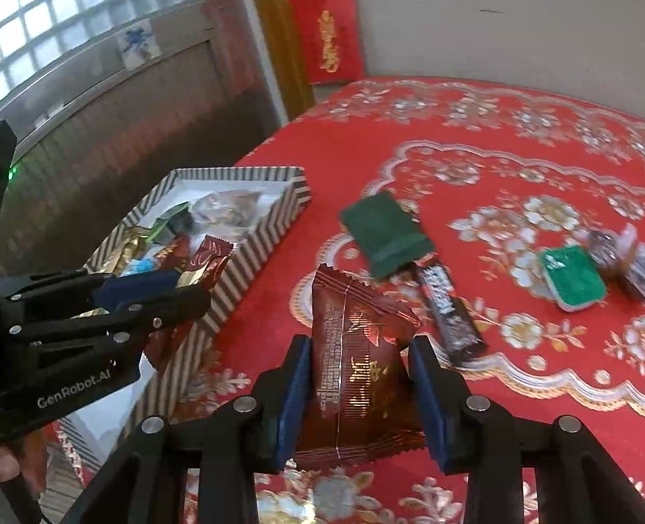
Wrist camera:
What's the camera's distance to the surface at column 273, row 42, in mm? No need to be exact. Just the number.
616

whats closer to the camera the surface at column 108, row 150 or the surface at column 606, row 219
surface at column 606, row 219

Along the viewing direction, how far away is the surface at column 223, row 213, in mm? No need to be exact. Just the number.
295

What depth does the camera see the surface at column 310, row 382 at, in mm? No need to be exact. Just the number.
101

From where this photo was taken, how far away is the surface at column 506, row 285, in mm? No need to be exact. Just the number.
204

